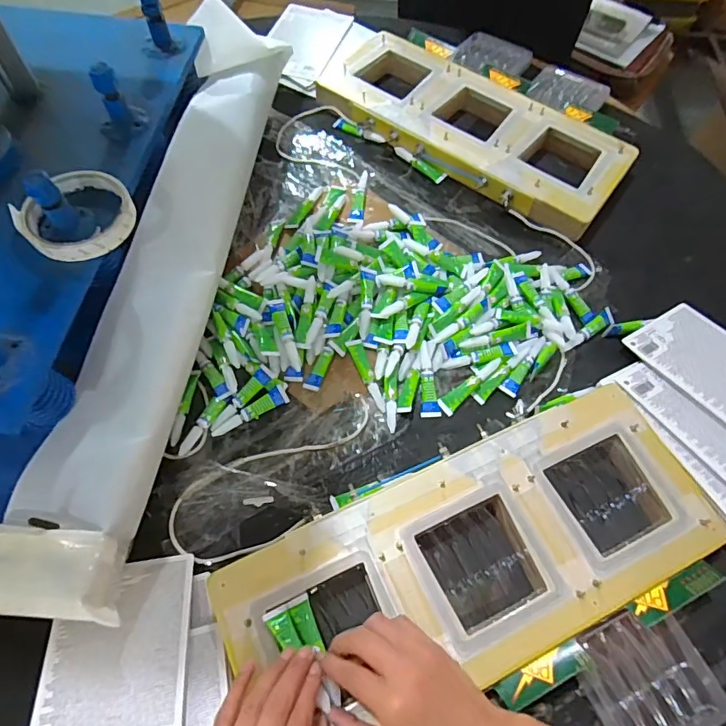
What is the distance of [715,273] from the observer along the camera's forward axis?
624 millimetres

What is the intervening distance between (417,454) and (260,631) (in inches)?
8.28

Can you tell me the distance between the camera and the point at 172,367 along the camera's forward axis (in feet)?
1.519

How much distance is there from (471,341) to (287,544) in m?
0.278

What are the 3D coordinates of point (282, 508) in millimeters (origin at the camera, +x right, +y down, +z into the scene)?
(-76, 138, 472)

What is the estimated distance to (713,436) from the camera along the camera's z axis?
18.81 inches

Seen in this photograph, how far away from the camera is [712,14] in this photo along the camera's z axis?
6.483 feet

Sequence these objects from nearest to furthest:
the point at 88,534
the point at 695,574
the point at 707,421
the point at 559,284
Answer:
the point at 88,534 < the point at 695,574 < the point at 707,421 < the point at 559,284

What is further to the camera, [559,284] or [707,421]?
[559,284]

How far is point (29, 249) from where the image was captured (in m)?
0.418

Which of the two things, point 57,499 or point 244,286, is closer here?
point 57,499

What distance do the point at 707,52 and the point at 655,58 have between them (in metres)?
1.365

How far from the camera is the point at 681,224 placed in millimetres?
630

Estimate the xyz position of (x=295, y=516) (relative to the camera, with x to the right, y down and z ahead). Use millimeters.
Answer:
(-63, 144, 469)

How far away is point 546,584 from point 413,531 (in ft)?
0.386

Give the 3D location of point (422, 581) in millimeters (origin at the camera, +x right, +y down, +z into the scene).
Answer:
(50, 182, 415)

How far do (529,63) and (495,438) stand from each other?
61.3cm

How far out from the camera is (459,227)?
63.2 centimetres

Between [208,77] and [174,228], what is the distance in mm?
235

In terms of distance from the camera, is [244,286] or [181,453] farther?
[244,286]

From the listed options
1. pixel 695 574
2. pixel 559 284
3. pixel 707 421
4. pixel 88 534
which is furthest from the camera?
pixel 559 284

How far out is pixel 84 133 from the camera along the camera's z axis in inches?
18.88

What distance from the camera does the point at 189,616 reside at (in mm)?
416
